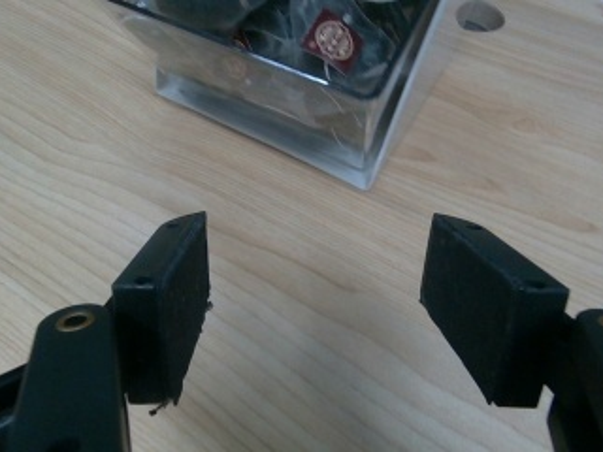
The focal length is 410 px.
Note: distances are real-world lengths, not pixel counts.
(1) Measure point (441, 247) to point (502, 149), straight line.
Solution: 16.6 centimeters
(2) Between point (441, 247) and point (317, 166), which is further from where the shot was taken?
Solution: Point (317, 166)
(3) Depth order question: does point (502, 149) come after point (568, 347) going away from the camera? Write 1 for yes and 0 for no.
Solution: 1
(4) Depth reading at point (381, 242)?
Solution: 19.2 centimeters
